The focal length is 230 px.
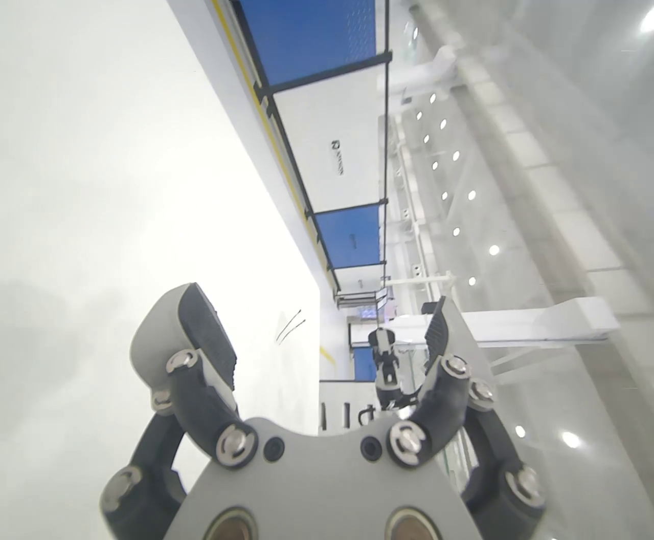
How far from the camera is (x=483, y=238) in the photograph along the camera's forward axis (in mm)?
4453

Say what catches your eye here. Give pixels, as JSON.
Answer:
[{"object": "loose zip ties", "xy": [292, 330]}]

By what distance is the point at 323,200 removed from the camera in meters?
2.23

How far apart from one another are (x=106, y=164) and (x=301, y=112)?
1.84 meters

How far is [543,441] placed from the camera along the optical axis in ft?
10.90

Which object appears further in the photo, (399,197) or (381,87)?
(399,197)

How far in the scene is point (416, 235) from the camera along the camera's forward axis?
16.769 ft

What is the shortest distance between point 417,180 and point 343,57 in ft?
15.00

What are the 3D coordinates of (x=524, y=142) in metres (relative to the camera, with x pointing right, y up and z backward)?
(3.237, 2.087, -3.887)

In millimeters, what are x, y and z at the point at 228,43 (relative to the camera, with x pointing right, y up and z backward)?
(-609, 1388, -1417)

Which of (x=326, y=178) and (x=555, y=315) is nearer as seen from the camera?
(x=326, y=178)

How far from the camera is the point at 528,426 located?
3.54m

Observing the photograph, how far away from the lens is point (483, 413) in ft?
0.25

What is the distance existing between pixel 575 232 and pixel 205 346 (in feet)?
15.41

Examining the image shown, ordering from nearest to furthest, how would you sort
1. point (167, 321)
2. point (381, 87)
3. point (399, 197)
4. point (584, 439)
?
1. point (167, 321)
2. point (381, 87)
3. point (584, 439)
4. point (399, 197)

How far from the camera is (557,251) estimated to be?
3.42 meters

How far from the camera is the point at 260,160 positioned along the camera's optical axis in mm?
1558

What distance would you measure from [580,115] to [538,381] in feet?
12.62
